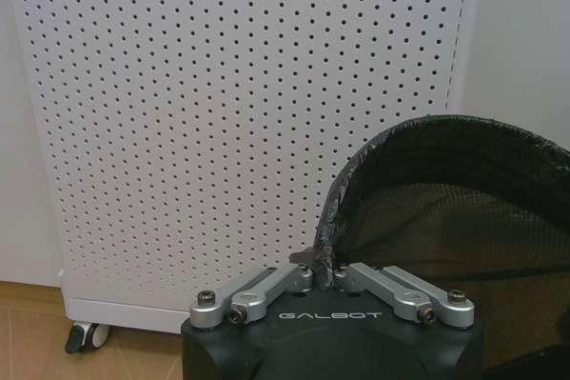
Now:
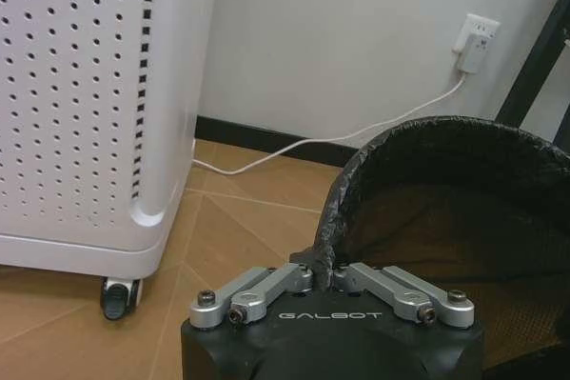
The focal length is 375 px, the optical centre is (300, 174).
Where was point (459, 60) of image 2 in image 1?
out of view
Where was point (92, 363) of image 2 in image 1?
out of view
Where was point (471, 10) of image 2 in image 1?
out of view
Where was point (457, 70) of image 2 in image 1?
out of view
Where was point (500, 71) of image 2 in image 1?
out of view
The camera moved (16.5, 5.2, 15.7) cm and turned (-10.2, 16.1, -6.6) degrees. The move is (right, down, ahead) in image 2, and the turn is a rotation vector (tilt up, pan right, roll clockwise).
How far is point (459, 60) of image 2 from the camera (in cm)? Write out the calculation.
Same point in image 1: out of view, so can't triangulate
Depth by eye ≈ 87.8 cm
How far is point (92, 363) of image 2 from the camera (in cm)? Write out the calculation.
Same point in image 1: out of view, so can't triangulate
Depth by eye ≈ 40.1 cm
